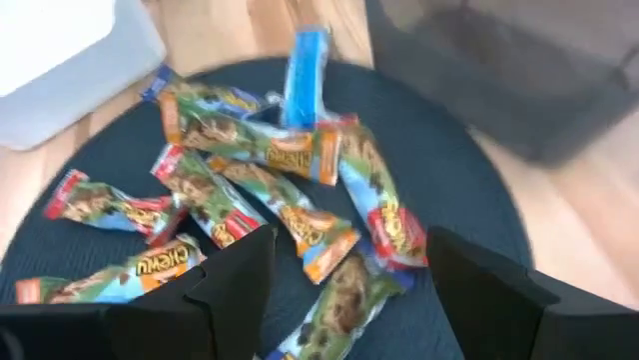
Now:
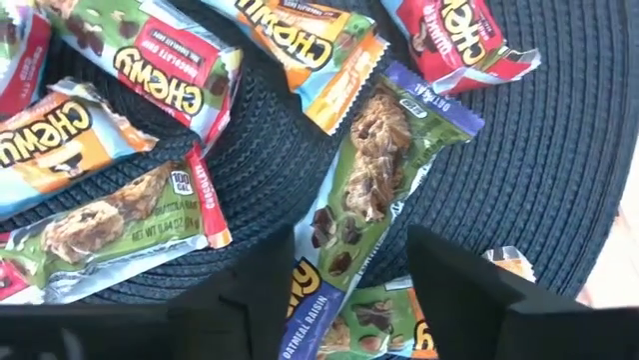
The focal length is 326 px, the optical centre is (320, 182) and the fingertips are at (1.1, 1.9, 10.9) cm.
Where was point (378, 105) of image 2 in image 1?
[350, 263]
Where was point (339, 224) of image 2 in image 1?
[315, 333]
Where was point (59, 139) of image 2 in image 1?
[169, 265]
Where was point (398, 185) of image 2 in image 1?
[359, 315]
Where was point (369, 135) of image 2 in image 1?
[343, 281]
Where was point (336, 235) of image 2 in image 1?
[313, 340]
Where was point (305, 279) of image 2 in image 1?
out of view
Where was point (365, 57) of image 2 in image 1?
[344, 243]
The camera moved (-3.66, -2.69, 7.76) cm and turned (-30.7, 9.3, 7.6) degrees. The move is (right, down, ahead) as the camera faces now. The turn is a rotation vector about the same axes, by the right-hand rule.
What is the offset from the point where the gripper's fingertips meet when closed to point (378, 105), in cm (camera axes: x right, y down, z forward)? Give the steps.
Match in image 1: (350, 263)
Lens distortion: small
Without the rotation = (350, 263) rotated by (30.7, -9.3, -7.6) degrees = (294, 83)
Shift in x = 294 − 378 = -84 px
Pixels from centre = 294 − 320 = -26 px
Depth = (focal length × move right − pixels from centre × move ahead) ÷ shift = (326 × (-3.66) − (-26) × 7.76) ÷ (-84) = (-1193.16 − (-201.76)) ÷ (-84) = -991.4 ÷ (-84) = 11.8 cm
Right of the camera = (x − centre x) × depth ÷ focal length = (378 − 320) × 11.8 ÷ 326 = 2.1 cm
Down from the camera = (y − centre y) × depth ÷ focal length = (105 − 182) × 11.8 ÷ 326 = -2.8 cm
From the fingertips = (right, down, depth) − fingertips = (2.1, -2.8, 11.8) − (1.1, 1.9, 10.9) = (1.0, -4.7, 0.9) cm
Between the fingers? no
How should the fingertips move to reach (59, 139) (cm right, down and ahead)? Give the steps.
Match in image 1: (169, 265)
Lens distortion: small
Without the rotation = (169, 265) rotated by (30.7, -9.3, -7.6) degrees = (101, 111)
Shift in x = 101 − 59 = 42 px
Pixels from centre = 101 − 320 = -219 px
Depth = (focal length × move right − pixels from centre × move ahead) ÷ shift = (326 × (-3.66) − (-219) × 7.76) ÷ 42 = (-1193.16 − (-1699.44)) ÷ 42 = 506.28 ÷ 42 = 12.1 cm
Right of the camera = (x − centre x) × depth ÷ focal length = (59 − 320) × 12.1 ÷ 326 = -9.7 cm
Down from the camera = (y − centre y) × depth ÷ focal length = (139 − 182) × 12.1 ÷ 326 = -1.6 cm
From the fingertips = (right, down, depth) − fingertips = (-9.7, -1.6, 12.1) − (1.1, 1.9, 10.9) = (-10.8, -3.5, 1.2) cm
Between the fingers? no
